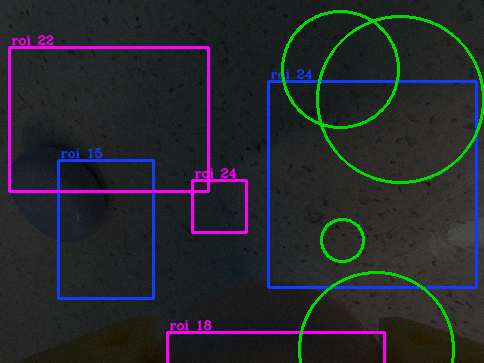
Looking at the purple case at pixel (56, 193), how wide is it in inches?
1.9 inches

